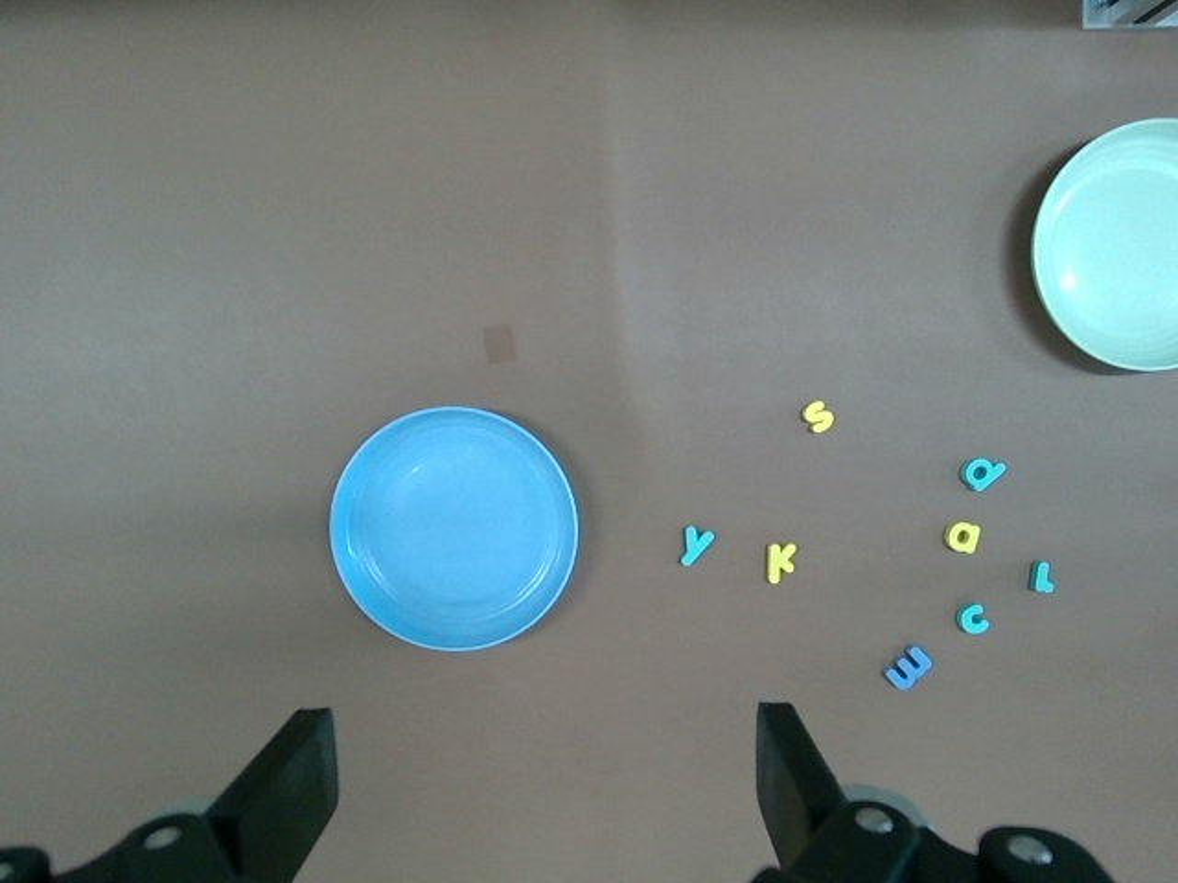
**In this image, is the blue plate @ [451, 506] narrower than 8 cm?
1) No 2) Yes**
1) No

